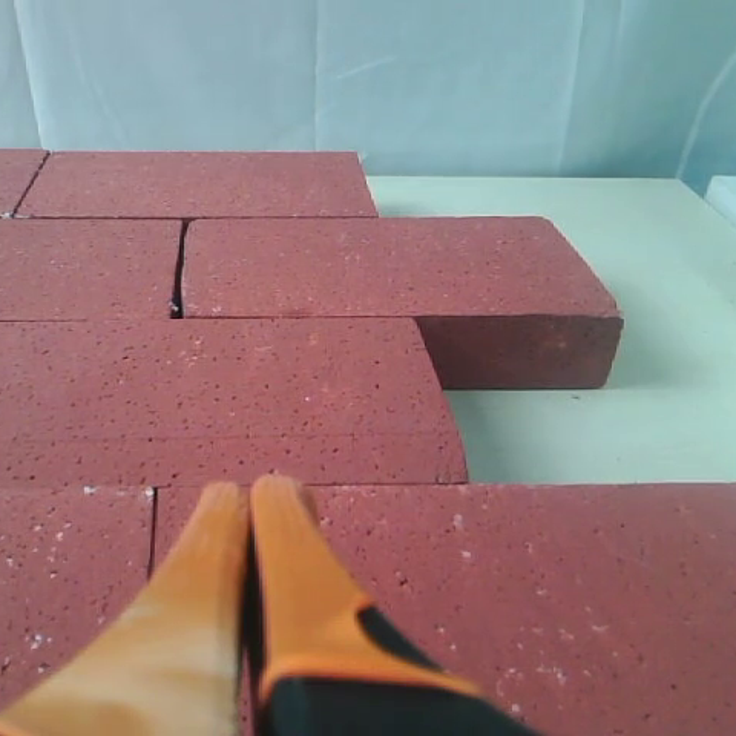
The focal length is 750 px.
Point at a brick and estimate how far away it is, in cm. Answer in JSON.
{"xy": [512, 313], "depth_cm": 39.5}
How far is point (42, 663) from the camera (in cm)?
23.1
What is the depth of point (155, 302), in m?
0.40
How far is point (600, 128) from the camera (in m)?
0.66
